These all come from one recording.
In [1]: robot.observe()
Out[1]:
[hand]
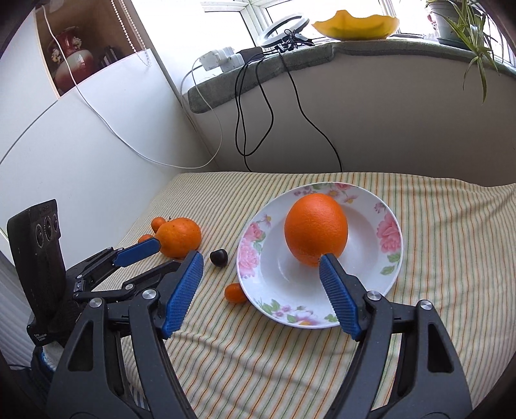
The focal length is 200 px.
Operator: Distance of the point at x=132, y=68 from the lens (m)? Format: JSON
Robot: {"answer_m": 0.371}
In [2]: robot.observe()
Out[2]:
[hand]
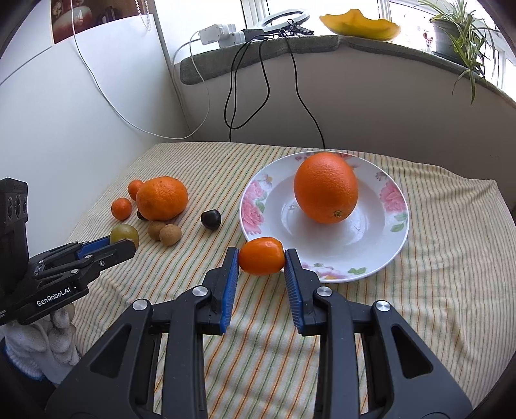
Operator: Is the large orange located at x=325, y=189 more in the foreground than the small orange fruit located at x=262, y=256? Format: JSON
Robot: {"answer": false}
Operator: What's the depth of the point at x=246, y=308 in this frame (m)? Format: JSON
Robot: {"answer_m": 0.159}
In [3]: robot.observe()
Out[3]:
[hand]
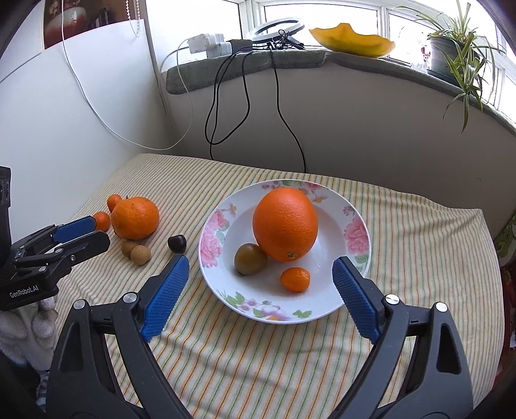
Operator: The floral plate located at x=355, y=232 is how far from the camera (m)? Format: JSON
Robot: {"answer_m": 0.196}
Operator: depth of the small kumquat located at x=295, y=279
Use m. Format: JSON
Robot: {"answer_m": 0.172}
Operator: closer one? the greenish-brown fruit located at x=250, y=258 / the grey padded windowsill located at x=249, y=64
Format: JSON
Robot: {"answer": "greenish-brown fruit"}
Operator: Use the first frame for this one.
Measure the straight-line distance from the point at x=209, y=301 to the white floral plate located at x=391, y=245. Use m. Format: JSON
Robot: {"answer_m": 0.218}
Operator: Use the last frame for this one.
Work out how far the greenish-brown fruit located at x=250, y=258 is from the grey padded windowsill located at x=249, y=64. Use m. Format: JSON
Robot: {"answer_m": 0.379}
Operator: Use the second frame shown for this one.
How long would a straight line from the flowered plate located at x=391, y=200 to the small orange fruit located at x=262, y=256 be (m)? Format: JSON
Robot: {"answer_m": 0.164}
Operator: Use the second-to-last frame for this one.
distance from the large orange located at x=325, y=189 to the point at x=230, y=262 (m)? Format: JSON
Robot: {"answer_m": 0.107}
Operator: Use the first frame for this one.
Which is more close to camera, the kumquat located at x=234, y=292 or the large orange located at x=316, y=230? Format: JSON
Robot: {"answer": "large orange"}
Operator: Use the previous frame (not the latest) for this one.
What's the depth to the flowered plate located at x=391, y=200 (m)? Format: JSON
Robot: {"answer_m": 0.182}
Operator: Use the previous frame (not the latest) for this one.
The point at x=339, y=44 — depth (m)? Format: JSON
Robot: {"answer_m": 0.270}
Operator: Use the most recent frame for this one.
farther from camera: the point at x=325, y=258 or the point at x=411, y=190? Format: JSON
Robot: {"answer": "point at x=411, y=190"}
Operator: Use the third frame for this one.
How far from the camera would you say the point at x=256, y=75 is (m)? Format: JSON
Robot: {"answer_m": 0.358}
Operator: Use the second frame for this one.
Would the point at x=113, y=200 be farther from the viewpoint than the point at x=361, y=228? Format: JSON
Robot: {"answer": true}
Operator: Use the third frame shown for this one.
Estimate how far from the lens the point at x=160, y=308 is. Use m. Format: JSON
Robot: {"answer_m": 0.069}
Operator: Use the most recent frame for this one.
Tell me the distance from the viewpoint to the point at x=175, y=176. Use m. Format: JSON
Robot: {"answer_m": 0.357}
